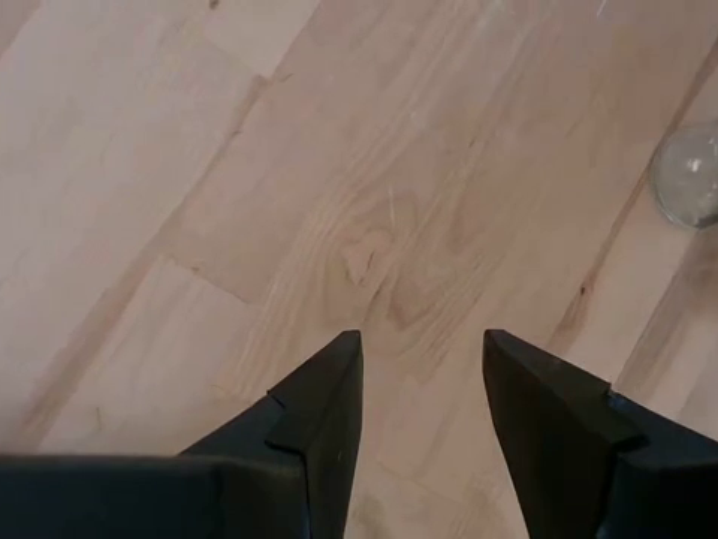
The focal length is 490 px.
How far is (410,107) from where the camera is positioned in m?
0.238

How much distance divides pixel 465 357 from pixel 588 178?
116 millimetres

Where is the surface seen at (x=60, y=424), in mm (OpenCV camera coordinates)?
(-132, 69, 217)

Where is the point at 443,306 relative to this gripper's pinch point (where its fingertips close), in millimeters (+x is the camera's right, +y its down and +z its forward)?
(29, -2, 136)

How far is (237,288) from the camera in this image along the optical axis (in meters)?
0.227

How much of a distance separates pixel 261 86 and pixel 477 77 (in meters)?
0.107

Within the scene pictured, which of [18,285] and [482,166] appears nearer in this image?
[18,285]

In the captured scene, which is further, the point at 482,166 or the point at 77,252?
the point at 482,166

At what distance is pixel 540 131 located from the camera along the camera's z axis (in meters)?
0.250

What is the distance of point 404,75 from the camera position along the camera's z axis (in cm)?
23.7

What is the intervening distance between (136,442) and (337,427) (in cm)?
18.4

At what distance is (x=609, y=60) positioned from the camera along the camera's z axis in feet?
0.837

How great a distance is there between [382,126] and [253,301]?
0.104 metres

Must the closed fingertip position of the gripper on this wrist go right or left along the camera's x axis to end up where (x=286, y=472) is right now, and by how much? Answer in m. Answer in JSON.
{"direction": "left", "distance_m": 0.022}

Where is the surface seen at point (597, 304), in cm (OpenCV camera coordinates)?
(13.1, 1.9, 25.9)

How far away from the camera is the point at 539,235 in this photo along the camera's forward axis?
0.827 ft

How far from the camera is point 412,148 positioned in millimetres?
239

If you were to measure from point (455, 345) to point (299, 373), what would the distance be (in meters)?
0.175

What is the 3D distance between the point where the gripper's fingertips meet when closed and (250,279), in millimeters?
136

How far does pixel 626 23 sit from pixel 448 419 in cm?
23.3

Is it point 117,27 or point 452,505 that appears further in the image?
point 452,505

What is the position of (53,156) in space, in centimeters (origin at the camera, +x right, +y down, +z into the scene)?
(-13.2, -4.9, 21.2)

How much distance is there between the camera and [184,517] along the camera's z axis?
3.7cm

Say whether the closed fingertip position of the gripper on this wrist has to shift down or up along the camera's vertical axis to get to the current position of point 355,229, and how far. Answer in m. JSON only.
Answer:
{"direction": "up", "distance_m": 0.039}

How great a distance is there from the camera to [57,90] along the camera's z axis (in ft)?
0.694
